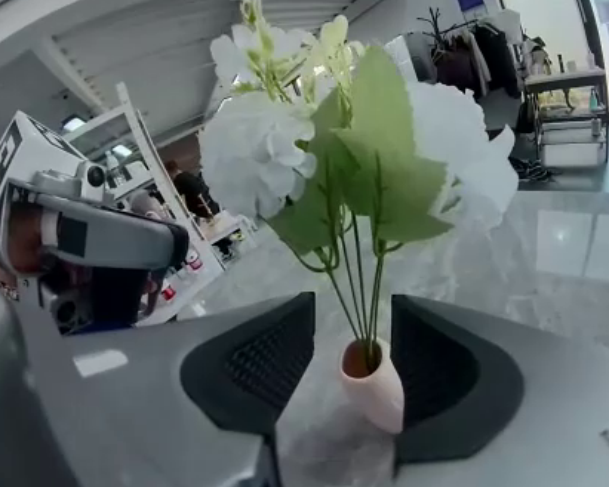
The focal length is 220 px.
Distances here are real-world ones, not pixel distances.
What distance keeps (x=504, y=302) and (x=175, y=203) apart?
5.141 feet

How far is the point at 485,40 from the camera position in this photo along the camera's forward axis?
48.05 inches

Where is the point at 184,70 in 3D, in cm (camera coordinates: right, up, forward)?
(-201.1, 248.2, 273.0)

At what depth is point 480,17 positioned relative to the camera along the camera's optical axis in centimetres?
116.7

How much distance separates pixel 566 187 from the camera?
92.0 centimetres

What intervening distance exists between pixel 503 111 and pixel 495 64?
23.71 inches

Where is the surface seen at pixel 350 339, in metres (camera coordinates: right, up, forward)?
(0.057, -0.132, 0.300)

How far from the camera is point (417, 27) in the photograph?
1.84m

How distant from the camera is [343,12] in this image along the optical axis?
7.894 feet

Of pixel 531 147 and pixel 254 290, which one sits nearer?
pixel 254 290

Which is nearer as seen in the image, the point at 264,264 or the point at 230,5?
the point at 264,264

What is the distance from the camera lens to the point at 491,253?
10.61 inches

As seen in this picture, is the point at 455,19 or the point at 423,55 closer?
the point at 455,19

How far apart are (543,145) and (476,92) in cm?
95.0

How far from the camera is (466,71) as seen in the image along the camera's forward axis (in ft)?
4.48

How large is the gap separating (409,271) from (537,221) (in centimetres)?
23.8

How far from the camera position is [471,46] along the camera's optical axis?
4.318 feet

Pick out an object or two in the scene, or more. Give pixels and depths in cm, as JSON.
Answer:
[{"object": "small pale vase", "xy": [371, 385], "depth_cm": 13.7}]
